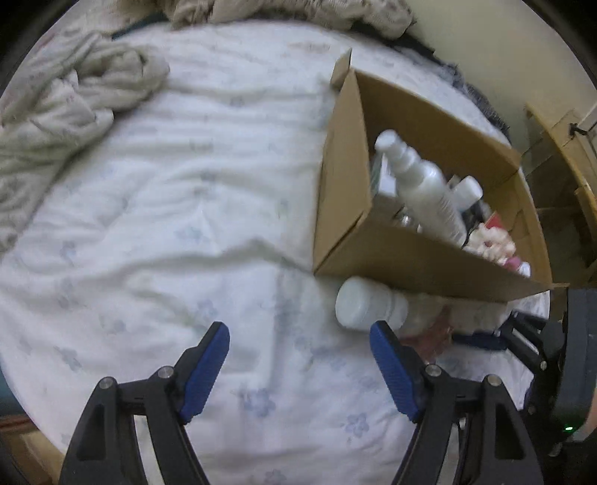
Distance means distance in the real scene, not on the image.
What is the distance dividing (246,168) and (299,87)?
18.4cm

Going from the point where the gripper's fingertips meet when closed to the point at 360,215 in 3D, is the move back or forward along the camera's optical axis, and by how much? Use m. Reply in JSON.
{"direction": "back", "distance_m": 0.025}

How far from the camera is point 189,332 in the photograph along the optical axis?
0.143 meters

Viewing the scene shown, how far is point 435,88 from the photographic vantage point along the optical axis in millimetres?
471

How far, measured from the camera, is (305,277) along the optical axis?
0.596 ft

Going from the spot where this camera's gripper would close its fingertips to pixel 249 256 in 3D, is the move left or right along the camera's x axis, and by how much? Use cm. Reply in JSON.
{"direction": "left", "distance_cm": 3.8}

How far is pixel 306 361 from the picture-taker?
15.8 cm

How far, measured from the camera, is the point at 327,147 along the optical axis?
20.8 cm

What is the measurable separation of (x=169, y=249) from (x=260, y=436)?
153 millimetres

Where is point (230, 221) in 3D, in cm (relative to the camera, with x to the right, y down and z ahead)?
(-5.7, -3.4, 18.2)

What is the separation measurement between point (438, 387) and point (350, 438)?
122 millimetres

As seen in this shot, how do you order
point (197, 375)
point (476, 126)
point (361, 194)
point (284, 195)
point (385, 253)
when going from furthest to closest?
point (476, 126)
point (284, 195)
point (385, 253)
point (361, 194)
point (197, 375)

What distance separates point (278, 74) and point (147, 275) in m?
0.349

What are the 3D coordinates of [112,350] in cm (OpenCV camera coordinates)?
(-14.2, 6.6, 12.2)

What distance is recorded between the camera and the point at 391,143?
0.119 metres

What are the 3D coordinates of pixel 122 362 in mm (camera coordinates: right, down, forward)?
(-133, 74, 122)

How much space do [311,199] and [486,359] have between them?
279mm

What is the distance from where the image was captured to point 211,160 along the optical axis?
20.1cm

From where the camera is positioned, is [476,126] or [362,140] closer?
[362,140]

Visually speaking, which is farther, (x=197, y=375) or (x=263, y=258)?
(x=263, y=258)

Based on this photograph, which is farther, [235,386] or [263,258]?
[263,258]

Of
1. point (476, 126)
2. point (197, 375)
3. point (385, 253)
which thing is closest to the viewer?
point (197, 375)

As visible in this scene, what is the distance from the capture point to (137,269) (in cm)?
14.4

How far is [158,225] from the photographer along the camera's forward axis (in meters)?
0.167

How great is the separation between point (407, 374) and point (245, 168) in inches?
8.16

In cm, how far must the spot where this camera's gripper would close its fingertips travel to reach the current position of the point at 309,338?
4.2

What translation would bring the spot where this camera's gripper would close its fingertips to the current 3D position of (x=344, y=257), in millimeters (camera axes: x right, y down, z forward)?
(28, -38, 14)
